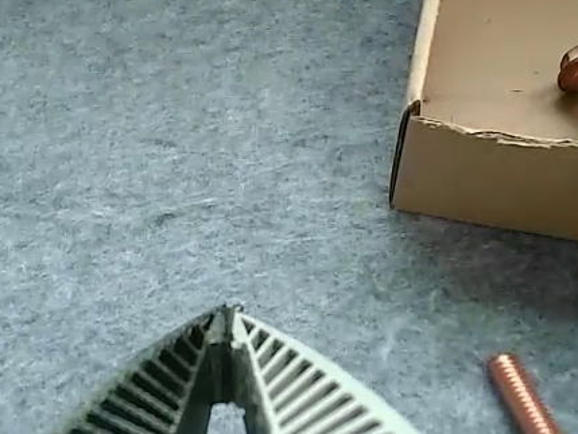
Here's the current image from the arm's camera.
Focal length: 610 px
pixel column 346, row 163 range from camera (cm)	23
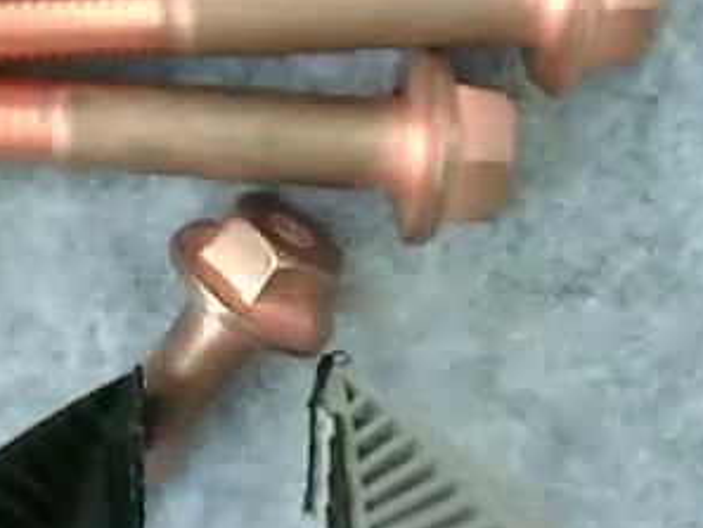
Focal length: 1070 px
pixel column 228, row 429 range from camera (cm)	14
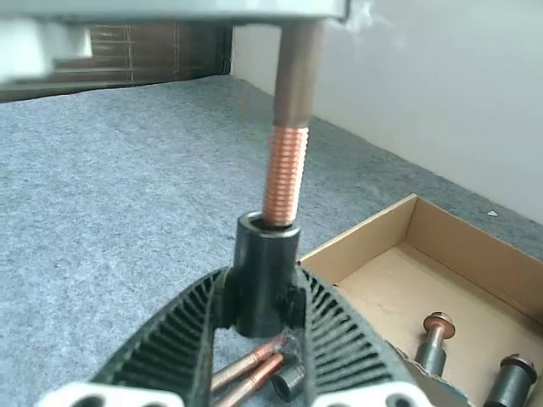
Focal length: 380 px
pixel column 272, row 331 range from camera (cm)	12
